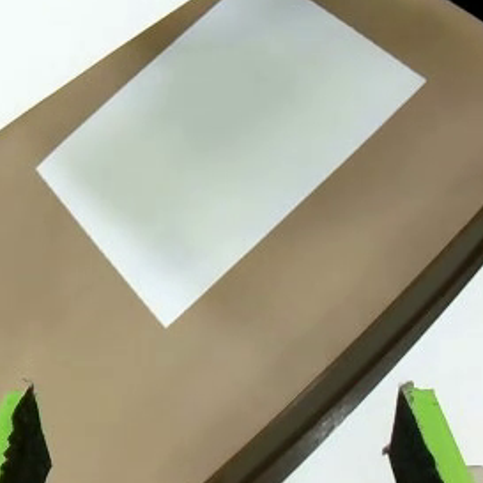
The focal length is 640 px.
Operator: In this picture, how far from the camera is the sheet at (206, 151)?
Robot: 0.541 meters.
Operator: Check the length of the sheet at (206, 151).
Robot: 0.294 meters.
